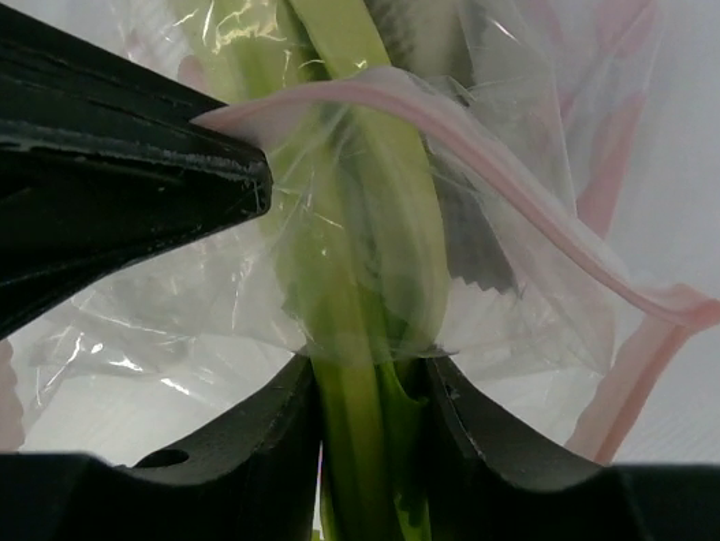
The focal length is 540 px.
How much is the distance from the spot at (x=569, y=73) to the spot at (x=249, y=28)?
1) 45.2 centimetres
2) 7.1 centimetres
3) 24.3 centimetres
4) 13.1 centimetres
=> 4)
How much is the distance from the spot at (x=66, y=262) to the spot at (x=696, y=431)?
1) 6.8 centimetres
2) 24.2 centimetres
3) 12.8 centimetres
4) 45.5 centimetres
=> 2)
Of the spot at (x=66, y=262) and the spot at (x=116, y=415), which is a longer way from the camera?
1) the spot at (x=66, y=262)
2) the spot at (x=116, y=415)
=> 2)
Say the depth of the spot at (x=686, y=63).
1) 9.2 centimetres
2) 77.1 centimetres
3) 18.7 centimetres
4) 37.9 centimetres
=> 3)
